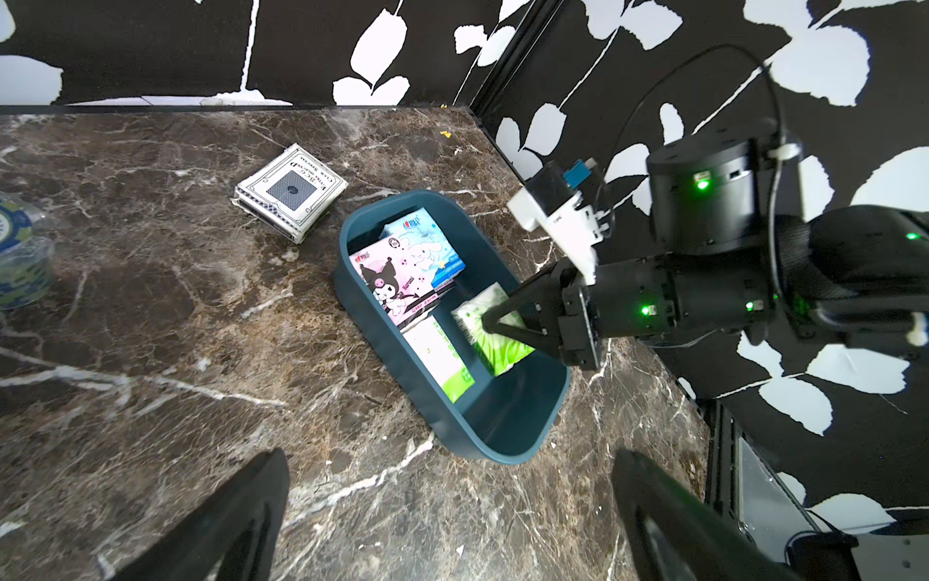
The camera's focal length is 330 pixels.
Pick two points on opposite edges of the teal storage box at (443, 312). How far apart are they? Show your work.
Physical size ≈ 24.5 cm
Edges: (366, 206), (540, 445)
Size in the image = √((540 − 366)² + (445 − 206)²) = 296 px
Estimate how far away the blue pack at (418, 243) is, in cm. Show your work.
Physical size ≈ 7.4 cm
Edges: (399, 219), (447, 280)
Size in the image = √((447 − 399)² + (280 − 219)²) = 78 px
Distance from the camera = focal length × physical size / size in the image = 330 × 7.4 / 78 = 31.3 cm
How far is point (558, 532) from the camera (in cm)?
31.9
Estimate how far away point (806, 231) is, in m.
0.190
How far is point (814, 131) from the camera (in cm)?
44.3
